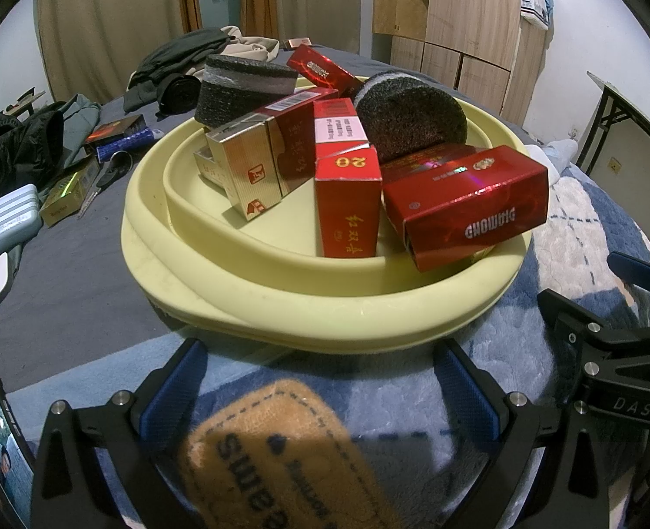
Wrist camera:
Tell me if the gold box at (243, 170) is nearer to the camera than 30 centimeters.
yes
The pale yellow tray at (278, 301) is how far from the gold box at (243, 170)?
8.0 centimeters
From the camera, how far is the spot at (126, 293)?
12.2 centimeters
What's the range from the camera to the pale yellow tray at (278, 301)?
7.4 centimeters
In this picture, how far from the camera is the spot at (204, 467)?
7.4 centimeters
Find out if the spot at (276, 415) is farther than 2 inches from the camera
yes
